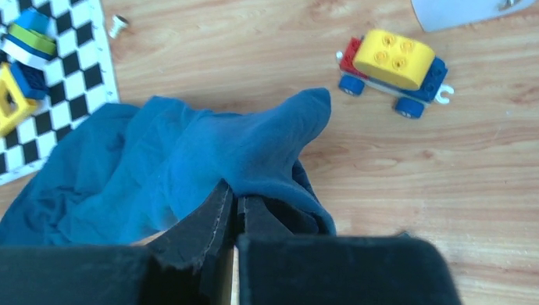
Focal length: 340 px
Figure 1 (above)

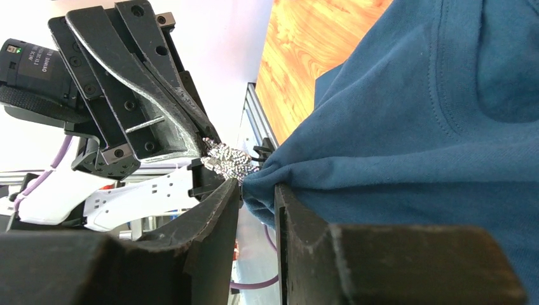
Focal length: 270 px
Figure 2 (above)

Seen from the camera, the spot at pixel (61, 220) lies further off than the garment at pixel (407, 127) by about two hundred sixty-six millimetres.
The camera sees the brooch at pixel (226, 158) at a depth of one hundred thirty-six millimetres.
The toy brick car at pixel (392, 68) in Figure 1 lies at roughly two hundred ninety-two millimetres from the camera.
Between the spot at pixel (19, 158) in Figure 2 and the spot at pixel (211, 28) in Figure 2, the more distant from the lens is the spot at pixel (19, 158) in Figure 2.
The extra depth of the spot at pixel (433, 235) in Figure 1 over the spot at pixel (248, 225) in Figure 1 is two hundred fifty-eight millimetres.
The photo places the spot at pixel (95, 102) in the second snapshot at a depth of one hundred eighty-two millimetres.
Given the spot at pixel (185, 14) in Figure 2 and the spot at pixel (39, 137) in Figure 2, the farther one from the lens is the spot at pixel (39, 137) in Figure 2.
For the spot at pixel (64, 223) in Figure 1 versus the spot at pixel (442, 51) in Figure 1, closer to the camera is the spot at pixel (442, 51) in Figure 1.
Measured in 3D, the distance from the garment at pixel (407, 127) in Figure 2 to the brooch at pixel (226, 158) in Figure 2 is one hundred two millimetres.
